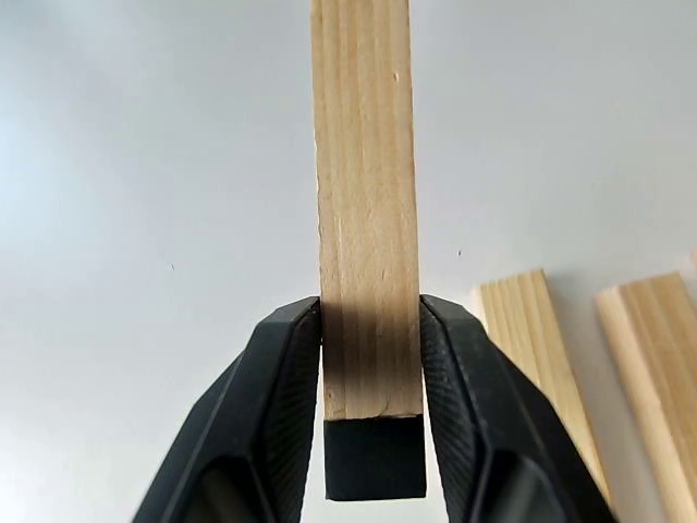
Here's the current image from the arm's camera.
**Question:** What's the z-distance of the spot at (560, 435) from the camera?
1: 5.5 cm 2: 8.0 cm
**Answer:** 1

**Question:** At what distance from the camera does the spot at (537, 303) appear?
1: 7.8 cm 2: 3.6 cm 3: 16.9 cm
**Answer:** 3

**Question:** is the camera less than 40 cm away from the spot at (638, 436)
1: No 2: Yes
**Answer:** 2

